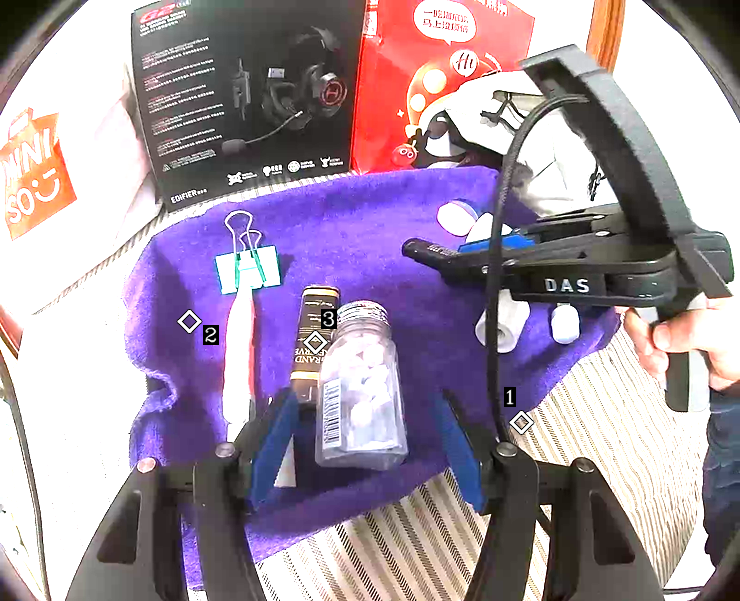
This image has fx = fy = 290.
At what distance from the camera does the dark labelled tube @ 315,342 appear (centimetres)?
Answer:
15.5 cm
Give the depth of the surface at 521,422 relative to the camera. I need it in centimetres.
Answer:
15.1 cm
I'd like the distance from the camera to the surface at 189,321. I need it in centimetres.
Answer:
16.0 cm
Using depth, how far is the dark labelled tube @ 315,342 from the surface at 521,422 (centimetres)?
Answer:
13.7 cm
